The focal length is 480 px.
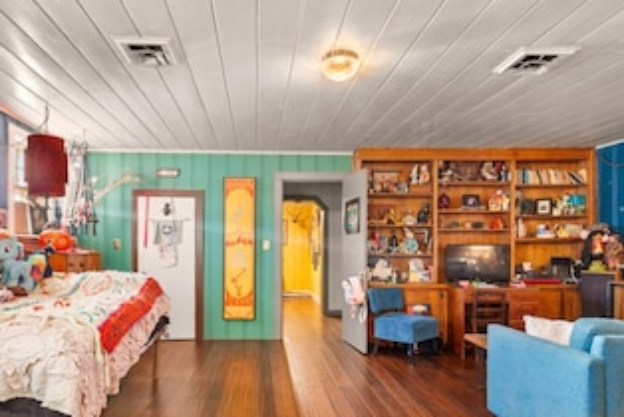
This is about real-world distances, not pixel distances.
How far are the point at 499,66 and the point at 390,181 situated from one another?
2669 millimetres

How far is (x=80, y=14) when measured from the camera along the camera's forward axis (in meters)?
2.40

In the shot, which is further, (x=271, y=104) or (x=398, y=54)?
(x=271, y=104)

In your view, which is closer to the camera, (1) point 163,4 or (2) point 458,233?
(1) point 163,4

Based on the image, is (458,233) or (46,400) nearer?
(46,400)

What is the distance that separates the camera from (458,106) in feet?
13.8

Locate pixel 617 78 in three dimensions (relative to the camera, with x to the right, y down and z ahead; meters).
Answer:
(2.07, -0.87, 3.64)

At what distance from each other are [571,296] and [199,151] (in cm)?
451

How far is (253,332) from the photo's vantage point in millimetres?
5633

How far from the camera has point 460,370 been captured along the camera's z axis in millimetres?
4446

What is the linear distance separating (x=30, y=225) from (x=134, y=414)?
8.55 ft

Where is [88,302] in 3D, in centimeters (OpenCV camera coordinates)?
(-135, 57, 272)

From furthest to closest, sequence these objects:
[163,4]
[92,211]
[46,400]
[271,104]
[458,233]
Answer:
1. [458,233]
2. [92,211]
3. [271,104]
4. [163,4]
5. [46,400]

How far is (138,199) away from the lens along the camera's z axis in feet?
18.3

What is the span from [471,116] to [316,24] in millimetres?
2330

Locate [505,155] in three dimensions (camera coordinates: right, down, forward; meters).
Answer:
(2.20, -0.57, 5.90)

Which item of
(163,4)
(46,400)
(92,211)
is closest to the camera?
(46,400)

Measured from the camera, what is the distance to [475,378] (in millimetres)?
4111

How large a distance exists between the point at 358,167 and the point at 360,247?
44.5 inches

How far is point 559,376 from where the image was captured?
7.21ft

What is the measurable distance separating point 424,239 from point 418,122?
1737 mm

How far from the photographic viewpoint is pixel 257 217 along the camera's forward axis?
5769 millimetres

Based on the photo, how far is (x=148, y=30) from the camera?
2.60m
